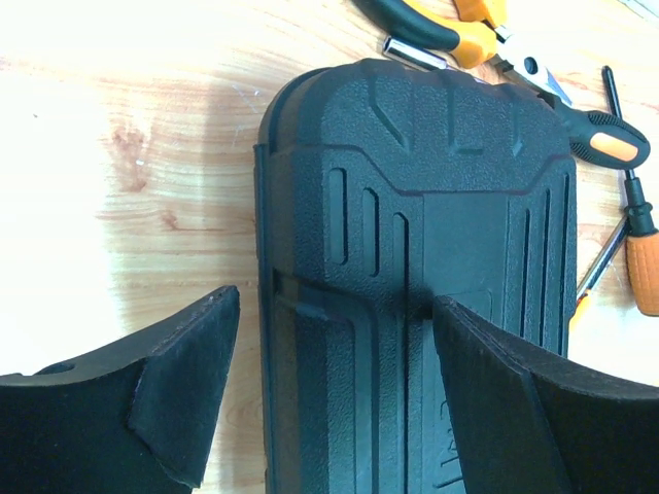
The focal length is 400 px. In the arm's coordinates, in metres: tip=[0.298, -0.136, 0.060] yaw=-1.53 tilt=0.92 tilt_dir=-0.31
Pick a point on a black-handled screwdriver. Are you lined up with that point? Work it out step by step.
Black-handled screwdriver: pixel (604, 141)
Going straight down, the gripper lands at: (333, 300)
Gap right in the image ≈ 0.188 m
Gap up in the image ≈ 0.085 m
Image right, in the arm's axes = (cos(yaw), sin(yaw)) = (cos(-1.53), sin(-1.53)) = (0.041, -0.999)
Image up, in the arm's axes = (-sin(yaw), cos(yaw)) = (0.999, 0.041)
Move = gap right × image right + gap up × image up = 0.188 × (0.041, -0.999) + 0.085 × (0.999, 0.041) = (0.093, -0.184) m
Target = tip + move = (0.298, -0.136) + (0.093, -0.184) = (0.391, -0.320) m
Length of the move = √(0.093² + (-0.184)²) = 0.206 m
Lined up (within 0.02 m)? 0.206 ≥ 0.02, so no
